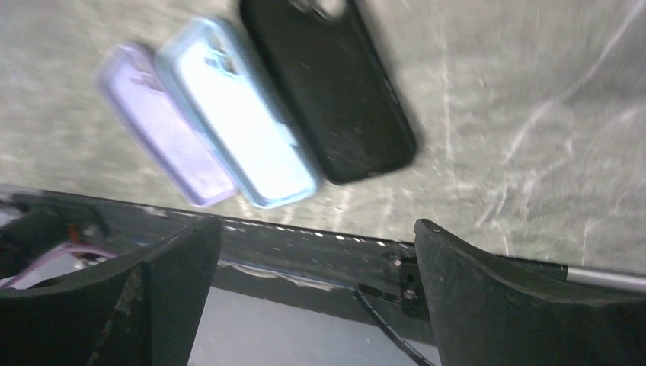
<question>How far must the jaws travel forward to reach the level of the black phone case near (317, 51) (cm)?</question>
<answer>about 12.4 cm</answer>
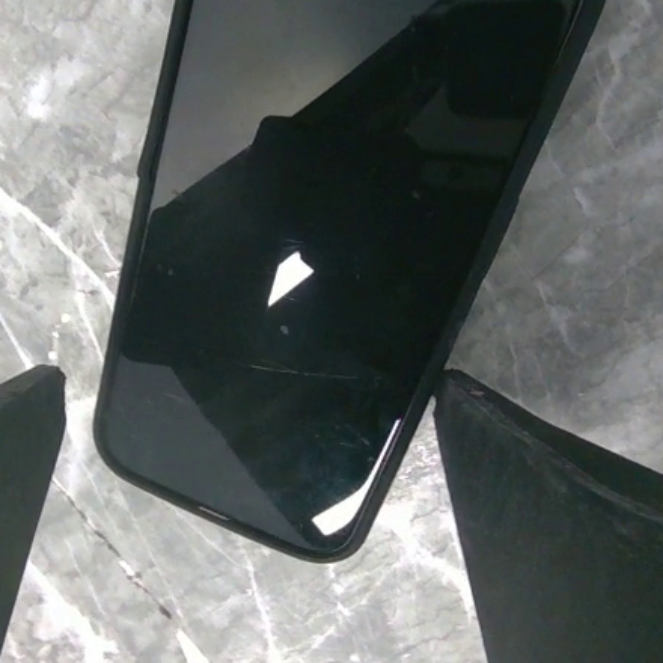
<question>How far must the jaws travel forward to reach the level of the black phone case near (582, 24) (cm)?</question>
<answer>about 3.2 cm</answer>
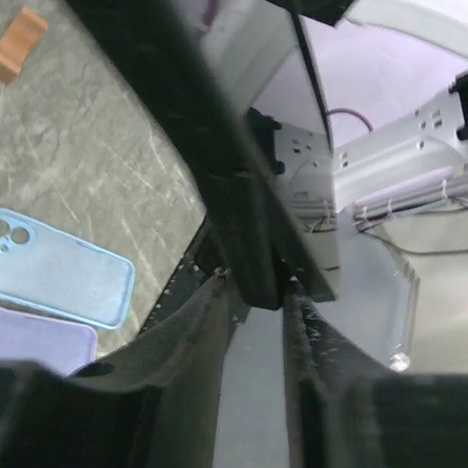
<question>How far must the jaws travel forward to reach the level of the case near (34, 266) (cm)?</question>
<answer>about 15.4 cm</answer>
